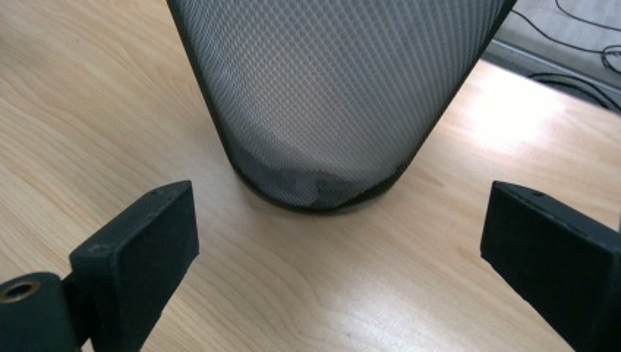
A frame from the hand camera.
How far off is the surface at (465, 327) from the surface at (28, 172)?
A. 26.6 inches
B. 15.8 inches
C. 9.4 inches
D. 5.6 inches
B
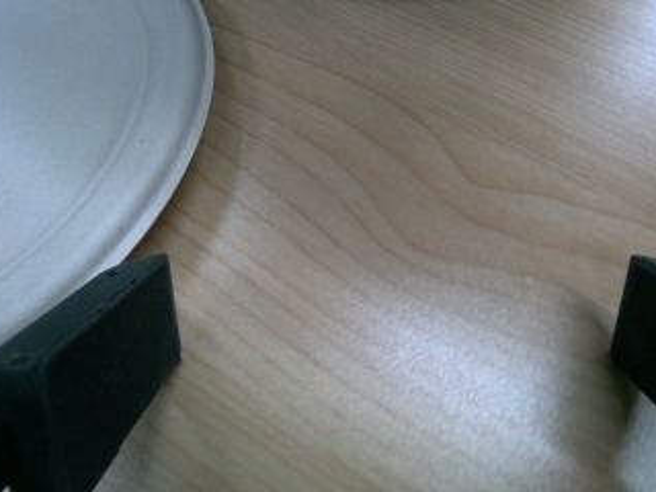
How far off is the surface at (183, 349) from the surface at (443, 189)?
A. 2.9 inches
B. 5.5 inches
A
